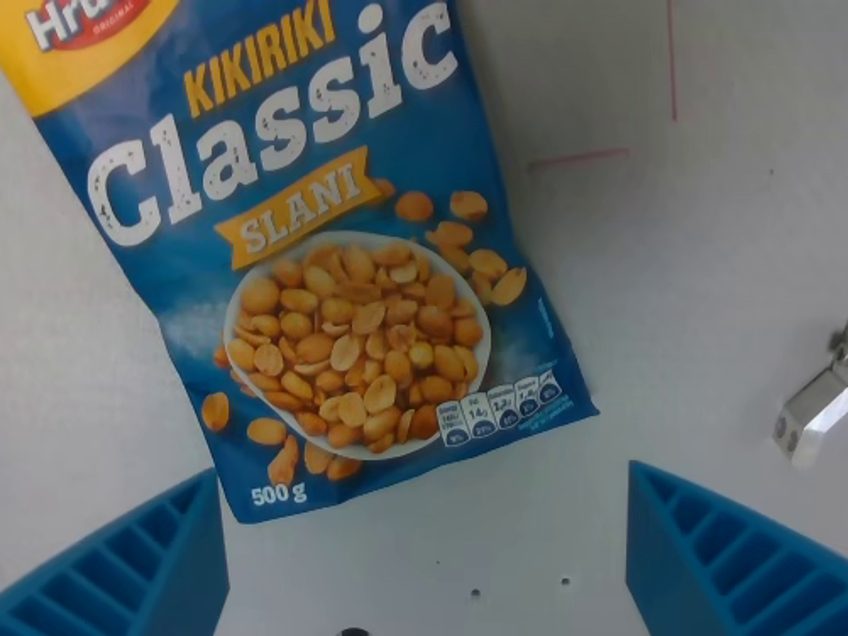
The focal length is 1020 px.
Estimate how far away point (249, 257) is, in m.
0.32
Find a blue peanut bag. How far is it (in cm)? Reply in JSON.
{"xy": [280, 161], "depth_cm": 30.5}
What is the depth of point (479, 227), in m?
0.31
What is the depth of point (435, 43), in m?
0.29
